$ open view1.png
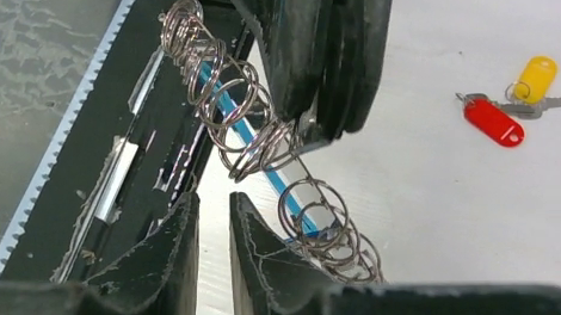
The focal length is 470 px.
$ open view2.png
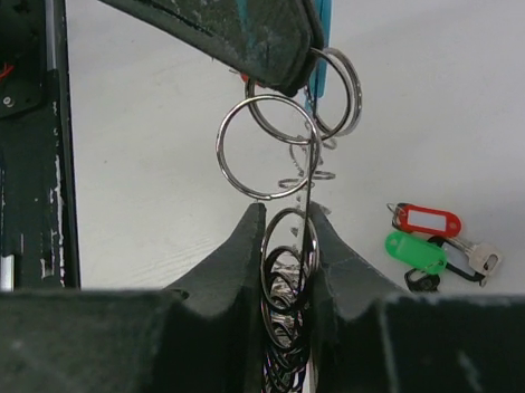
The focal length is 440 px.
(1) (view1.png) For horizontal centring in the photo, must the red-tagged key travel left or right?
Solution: left
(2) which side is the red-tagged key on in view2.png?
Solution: right
